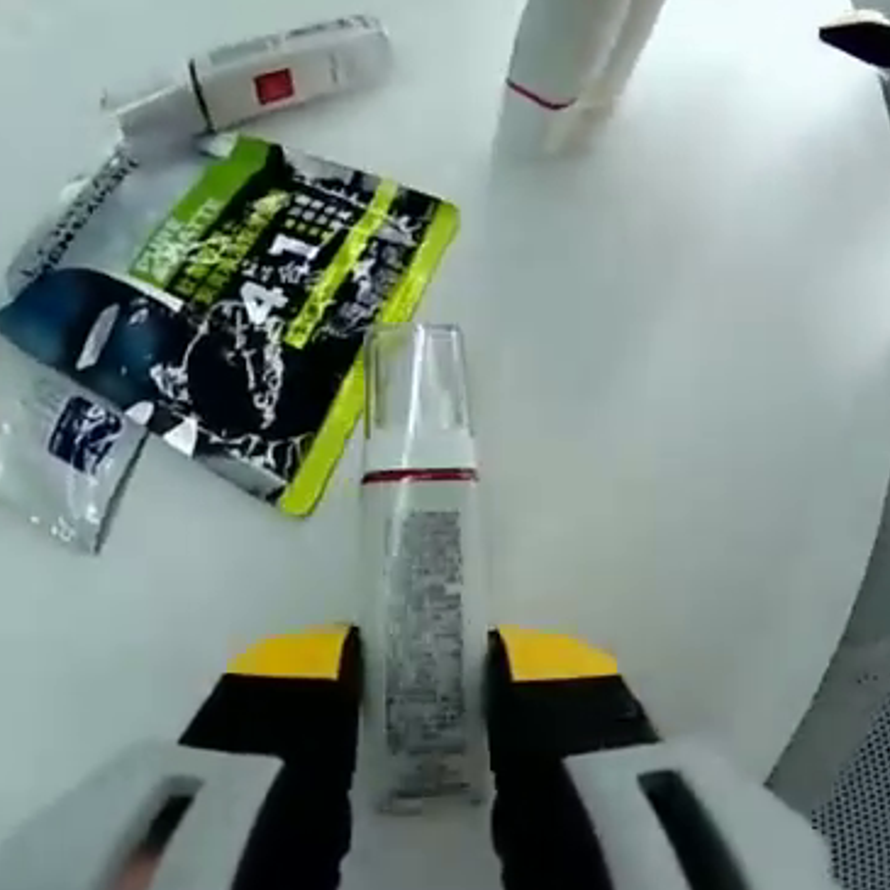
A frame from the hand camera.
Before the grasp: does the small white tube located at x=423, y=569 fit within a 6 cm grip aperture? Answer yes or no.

yes

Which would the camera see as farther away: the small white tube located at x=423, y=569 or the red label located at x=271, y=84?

the red label

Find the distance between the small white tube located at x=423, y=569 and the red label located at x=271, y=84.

186 mm

